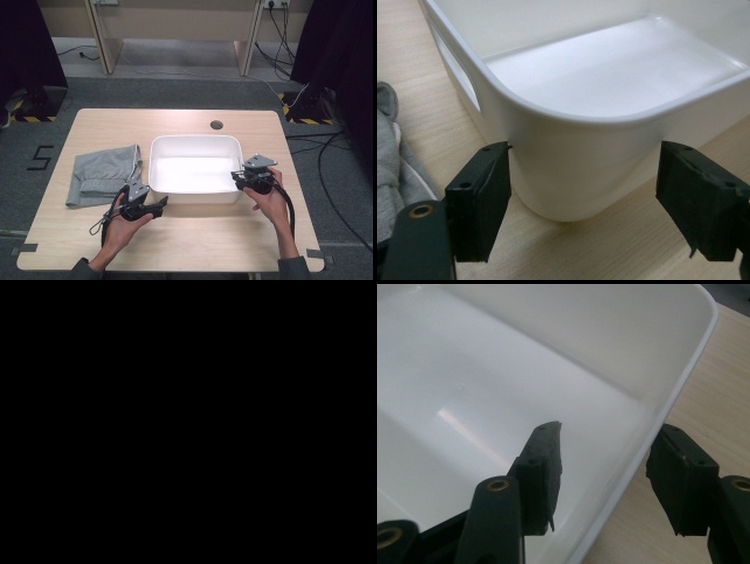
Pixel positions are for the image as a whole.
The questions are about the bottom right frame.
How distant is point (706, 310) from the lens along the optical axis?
14.5 centimetres

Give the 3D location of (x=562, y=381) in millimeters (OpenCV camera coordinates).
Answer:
(0, -36, 217)

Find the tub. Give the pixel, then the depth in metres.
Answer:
[570,319], 0.219 metres

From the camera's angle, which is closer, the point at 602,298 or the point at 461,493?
the point at 461,493

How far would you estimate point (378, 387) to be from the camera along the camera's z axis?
20.3 cm

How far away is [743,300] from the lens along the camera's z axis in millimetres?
1926

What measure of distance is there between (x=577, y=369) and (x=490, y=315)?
0.108 metres

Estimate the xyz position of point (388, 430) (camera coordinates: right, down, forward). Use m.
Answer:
(-0.120, 0.004, 0.183)

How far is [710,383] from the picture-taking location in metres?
0.240

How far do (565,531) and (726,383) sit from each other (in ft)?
0.702

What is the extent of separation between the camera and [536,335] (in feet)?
0.790

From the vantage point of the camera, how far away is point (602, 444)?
18.8 centimetres

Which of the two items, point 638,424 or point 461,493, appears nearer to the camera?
point 461,493

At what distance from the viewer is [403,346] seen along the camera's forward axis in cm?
22.6

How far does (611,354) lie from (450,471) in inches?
5.95

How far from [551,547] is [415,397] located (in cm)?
14.8

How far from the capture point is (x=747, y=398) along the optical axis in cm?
23.3

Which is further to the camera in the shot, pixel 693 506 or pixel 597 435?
pixel 597 435
